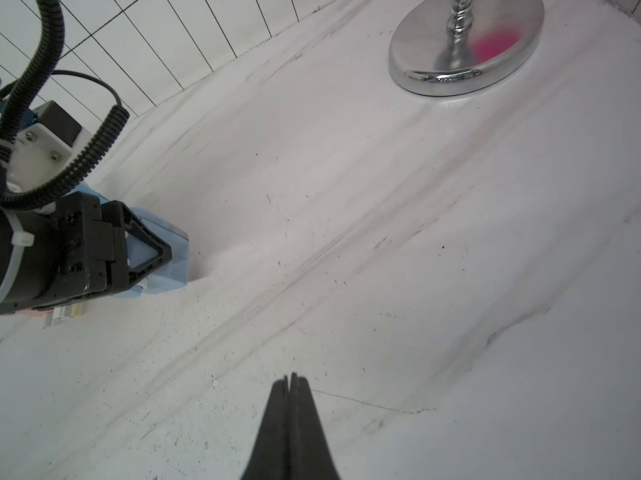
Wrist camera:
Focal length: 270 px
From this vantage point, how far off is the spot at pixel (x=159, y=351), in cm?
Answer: 29.0 cm
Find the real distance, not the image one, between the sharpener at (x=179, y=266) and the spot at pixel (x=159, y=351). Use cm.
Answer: 10.1 cm
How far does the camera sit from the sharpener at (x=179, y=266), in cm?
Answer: 27.2 cm
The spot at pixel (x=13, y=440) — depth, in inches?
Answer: 11.7 in
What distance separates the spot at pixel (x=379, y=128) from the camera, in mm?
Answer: 326 mm
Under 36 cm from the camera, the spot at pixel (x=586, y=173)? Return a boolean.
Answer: True
